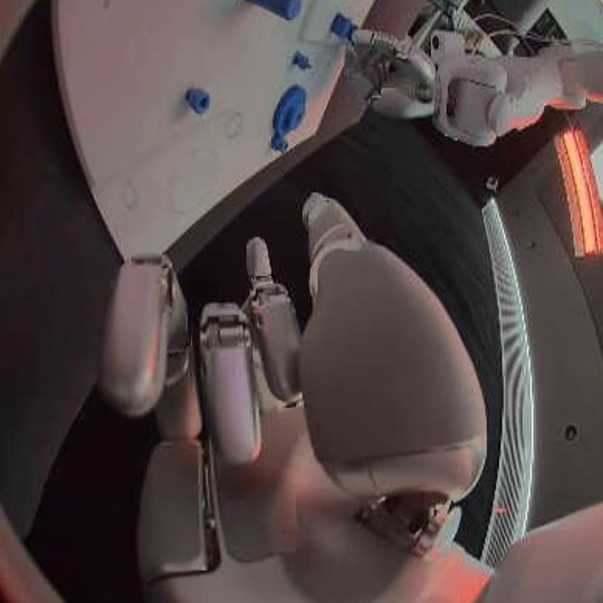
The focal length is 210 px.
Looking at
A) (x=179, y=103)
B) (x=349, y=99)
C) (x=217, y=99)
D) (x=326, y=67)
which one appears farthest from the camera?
(x=349, y=99)

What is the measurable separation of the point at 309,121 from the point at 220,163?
219 mm

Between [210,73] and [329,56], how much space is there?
8.32 inches

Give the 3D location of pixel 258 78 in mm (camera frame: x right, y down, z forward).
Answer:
(-46, -175, 156)

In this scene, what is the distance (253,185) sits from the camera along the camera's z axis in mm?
343

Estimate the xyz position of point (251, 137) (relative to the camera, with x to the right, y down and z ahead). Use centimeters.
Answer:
(-6.4, -16.1, 22.2)

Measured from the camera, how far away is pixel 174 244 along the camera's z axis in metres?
0.236

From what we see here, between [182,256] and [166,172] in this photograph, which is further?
[182,256]

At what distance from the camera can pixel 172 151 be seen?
0.136 meters

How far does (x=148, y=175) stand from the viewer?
129 mm

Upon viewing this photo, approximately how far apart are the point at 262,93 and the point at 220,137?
2.42 inches

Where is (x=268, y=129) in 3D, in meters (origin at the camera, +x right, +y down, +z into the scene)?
(-0.046, -0.184, 0.241)

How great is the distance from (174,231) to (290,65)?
0.203m

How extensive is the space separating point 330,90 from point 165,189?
0.337 meters

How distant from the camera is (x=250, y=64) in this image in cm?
13.5

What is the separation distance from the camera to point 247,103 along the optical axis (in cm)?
17.2

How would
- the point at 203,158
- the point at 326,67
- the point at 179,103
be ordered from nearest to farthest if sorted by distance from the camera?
the point at 179,103
the point at 203,158
the point at 326,67

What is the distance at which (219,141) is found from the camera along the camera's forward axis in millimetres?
179

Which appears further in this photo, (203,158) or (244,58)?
(203,158)

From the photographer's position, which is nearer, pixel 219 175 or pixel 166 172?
pixel 166 172

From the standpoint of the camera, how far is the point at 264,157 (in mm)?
282

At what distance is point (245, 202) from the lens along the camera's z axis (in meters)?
0.359
